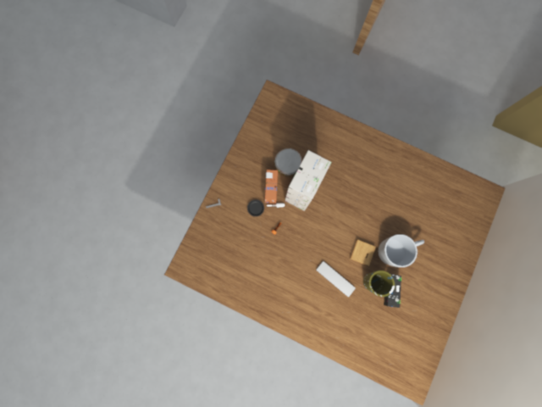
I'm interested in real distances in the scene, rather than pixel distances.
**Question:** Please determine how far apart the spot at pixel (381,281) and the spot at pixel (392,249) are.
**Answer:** 104 millimetres

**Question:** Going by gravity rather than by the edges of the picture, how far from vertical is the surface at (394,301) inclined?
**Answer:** 90 deg

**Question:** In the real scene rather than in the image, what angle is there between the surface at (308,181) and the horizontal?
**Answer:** 0 deg

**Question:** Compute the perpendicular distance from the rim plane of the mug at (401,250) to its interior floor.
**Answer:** 74 millimetres

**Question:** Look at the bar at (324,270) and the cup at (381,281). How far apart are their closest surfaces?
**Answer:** 28 millimetres

